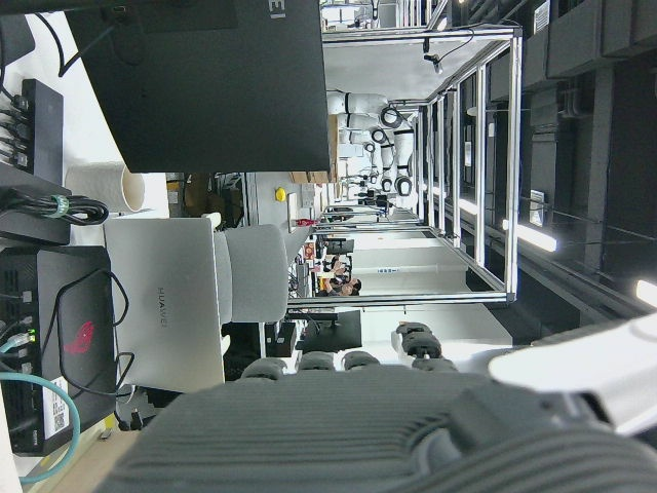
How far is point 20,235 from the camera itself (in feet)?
2.04

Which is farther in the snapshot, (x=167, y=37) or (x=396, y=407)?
(x=167, y=37)

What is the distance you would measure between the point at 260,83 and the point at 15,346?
0.46m

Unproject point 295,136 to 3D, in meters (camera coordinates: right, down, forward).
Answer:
(-0.051, -0.169, 0.706)

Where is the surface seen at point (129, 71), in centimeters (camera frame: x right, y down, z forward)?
(-27.2, -24.3, 64.7)

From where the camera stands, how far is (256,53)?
62.1cm

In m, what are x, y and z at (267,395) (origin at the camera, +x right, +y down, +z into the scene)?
(-0.013, 0.029, 0.096)

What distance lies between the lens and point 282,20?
59.4 centimetres

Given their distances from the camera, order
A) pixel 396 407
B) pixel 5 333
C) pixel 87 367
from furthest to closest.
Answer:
pixel 87 367 > pixel 5 333 > pixel 396 407

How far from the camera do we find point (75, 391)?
0.68 m

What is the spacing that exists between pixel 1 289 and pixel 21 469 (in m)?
0.24

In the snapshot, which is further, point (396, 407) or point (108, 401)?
point (108, 401)

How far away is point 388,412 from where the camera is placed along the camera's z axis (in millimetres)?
88

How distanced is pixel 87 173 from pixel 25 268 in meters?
0.18

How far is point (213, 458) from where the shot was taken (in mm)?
81

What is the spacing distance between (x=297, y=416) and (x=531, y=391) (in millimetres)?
42

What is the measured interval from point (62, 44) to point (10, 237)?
29.8 centimetres

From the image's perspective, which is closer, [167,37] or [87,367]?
[167,37]

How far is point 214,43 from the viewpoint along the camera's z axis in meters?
0.61

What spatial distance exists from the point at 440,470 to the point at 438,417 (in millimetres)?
17

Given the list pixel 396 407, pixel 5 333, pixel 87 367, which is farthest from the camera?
pixel 87 367

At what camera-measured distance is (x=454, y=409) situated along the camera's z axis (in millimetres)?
83

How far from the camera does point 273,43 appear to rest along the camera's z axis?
0.61 meters
